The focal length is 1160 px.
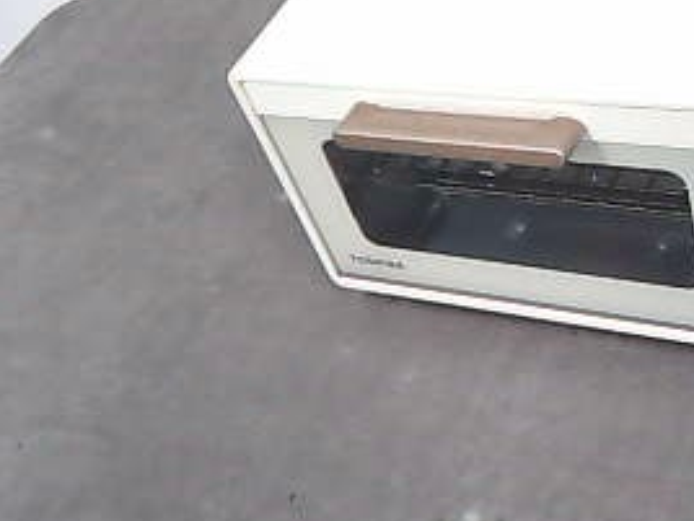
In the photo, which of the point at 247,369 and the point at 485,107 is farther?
the point at 247,369

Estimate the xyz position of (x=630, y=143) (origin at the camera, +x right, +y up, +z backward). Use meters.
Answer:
(0.138, 0.057, -0.562)

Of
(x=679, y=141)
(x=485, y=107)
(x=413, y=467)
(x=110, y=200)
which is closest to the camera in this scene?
(x=679, y=141)

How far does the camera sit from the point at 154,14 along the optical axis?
1.173m

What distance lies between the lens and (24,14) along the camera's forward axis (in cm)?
131.9

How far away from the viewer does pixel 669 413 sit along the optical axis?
2.144ft

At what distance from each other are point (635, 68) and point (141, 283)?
1.493 feet

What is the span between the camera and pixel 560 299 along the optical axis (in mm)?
688

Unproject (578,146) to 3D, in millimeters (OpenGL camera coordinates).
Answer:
(116, 57, -580)

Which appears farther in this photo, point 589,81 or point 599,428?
point 599,428

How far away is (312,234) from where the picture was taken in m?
0.755

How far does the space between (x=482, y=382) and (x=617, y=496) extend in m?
0.122

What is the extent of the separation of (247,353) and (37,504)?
0.533 feet

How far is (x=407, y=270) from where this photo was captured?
2.425 ft

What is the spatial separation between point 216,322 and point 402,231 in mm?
181

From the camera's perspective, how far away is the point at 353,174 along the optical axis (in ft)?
2.272

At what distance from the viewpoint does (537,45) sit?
593 millimetres

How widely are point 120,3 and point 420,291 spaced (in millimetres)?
601

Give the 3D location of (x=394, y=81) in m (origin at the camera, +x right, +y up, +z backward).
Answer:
(0.025, 0.093, -0.612)

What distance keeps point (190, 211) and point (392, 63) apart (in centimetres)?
34.7

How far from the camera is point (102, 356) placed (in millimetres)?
843

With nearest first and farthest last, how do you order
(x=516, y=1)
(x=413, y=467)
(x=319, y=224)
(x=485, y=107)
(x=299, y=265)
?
(x=485, y=107) → (x=516, y=1) → (x=413, y=467) → (x=319, y=224) → (x=299, y=265)
